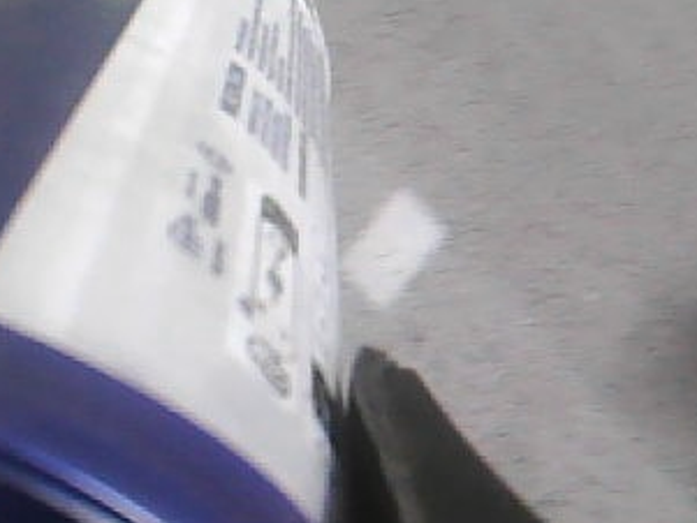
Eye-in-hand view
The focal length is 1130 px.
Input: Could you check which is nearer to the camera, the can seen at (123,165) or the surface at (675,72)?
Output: the can seen at (123,165)
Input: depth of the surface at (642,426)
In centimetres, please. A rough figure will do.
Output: 48 centimetres
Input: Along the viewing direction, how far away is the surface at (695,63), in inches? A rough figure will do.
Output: 24 inches
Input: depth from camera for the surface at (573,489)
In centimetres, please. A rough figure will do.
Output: 45 centimetres
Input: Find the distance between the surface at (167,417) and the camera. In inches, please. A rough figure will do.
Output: 3 inches
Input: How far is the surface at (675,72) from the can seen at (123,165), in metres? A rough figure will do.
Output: 0.54 metres
